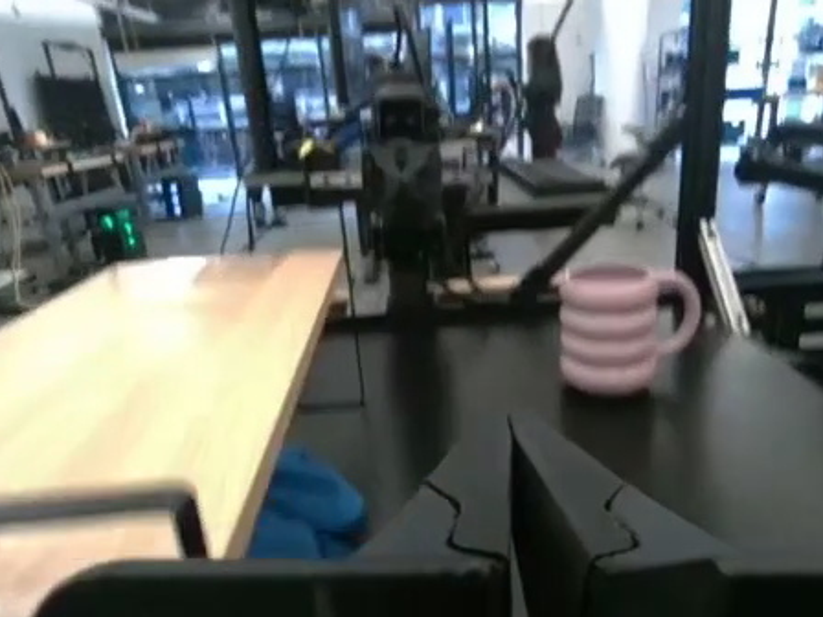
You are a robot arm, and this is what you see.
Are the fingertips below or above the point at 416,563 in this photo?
above

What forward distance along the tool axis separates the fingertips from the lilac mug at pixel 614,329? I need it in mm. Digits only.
389

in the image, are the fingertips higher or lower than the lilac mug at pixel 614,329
lower

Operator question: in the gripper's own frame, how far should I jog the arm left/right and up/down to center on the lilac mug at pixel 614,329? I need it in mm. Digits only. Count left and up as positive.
-128, -115

